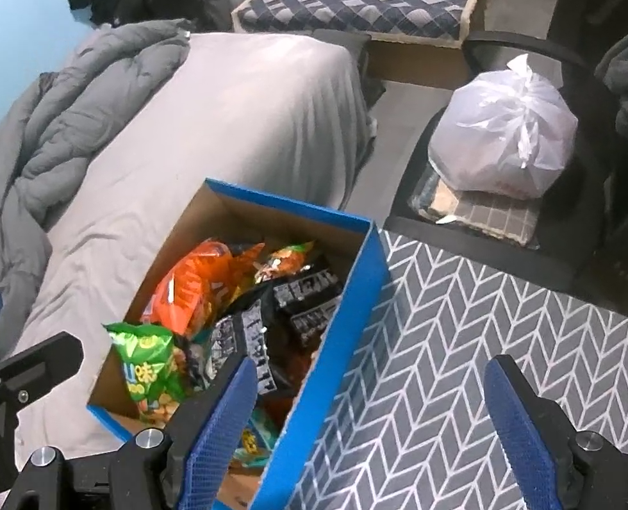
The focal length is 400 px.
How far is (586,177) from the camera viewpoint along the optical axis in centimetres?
65.9

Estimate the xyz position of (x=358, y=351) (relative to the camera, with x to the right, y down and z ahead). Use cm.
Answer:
(4.7, 10.5, 42.1)

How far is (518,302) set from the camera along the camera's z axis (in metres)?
0.392

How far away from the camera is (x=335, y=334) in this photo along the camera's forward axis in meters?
0.345

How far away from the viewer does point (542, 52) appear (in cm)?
65.9

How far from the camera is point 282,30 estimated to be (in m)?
1.579

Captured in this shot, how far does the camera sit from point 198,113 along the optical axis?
1143 mm

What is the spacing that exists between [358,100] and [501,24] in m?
1.143

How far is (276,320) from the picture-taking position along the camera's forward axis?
0.353m

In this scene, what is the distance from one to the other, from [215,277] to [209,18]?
6.303 ft

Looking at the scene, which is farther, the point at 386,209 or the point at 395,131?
the point at 395,131

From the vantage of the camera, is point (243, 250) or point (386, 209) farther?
point (386, 209)

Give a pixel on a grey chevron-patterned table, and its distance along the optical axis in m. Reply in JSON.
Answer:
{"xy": [443, 371], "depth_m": 0.384}

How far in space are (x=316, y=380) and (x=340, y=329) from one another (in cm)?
5.2

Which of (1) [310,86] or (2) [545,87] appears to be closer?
(2) [545,87]

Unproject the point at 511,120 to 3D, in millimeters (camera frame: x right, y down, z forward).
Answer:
(325, -232, 581)

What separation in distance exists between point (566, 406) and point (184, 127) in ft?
3.870

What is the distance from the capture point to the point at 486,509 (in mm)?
303
